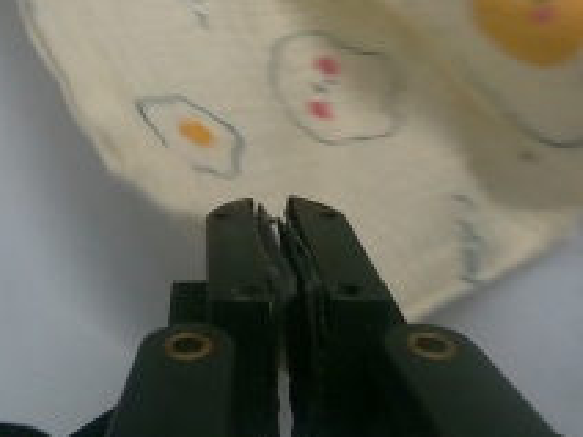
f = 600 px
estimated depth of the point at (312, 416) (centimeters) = 8
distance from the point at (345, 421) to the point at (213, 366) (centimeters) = 2
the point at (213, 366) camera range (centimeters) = 7
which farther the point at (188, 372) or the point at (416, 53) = point at (416, 53)
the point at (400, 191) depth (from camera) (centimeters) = 18
